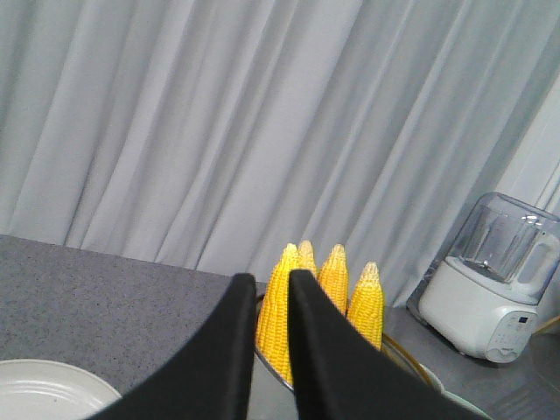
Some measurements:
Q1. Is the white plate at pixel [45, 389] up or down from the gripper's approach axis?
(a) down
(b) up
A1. a

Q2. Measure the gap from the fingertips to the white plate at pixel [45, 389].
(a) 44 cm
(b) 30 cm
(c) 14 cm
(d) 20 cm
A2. a

